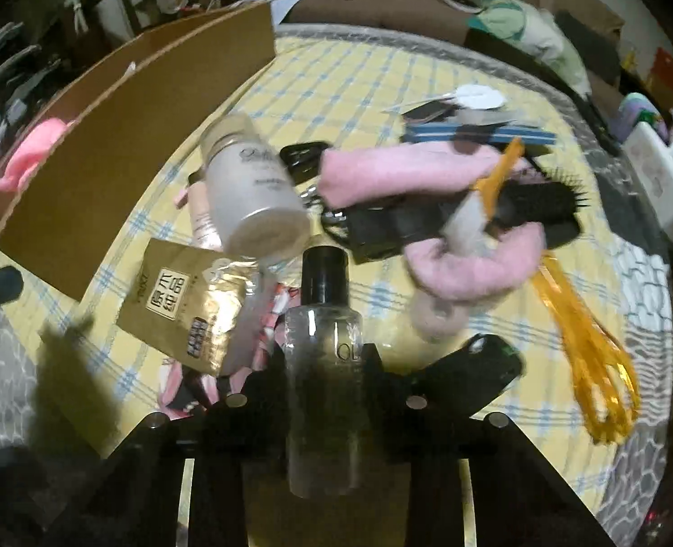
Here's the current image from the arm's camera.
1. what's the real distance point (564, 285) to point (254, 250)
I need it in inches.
7.3
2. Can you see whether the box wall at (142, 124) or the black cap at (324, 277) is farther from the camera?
box wall
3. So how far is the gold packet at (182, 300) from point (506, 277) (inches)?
5.7
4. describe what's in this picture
A black gripper is at a clear bottle on a yellow plaid cloth, with toiletries, a hairbrush, pink fluffy items and a cardboard box around it.
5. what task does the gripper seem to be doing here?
picking up a bottle
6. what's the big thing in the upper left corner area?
an open cardboard box
